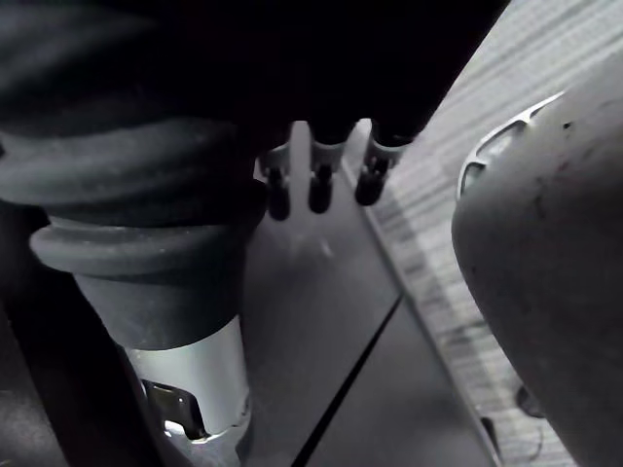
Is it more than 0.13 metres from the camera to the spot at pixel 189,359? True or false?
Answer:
false
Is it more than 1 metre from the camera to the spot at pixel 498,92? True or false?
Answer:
false
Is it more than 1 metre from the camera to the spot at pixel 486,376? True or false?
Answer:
false
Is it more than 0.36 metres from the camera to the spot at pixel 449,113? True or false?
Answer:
true
